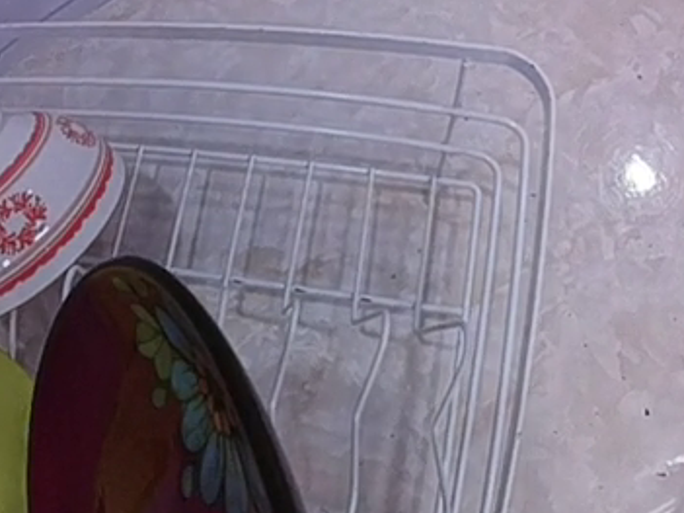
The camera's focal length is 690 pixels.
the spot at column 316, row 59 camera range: 37.3 centimetres
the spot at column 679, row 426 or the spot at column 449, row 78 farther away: The spot at column 449, row 78
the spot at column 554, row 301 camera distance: 33.0 centimetres
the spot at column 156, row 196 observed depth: 35.8 centimetres
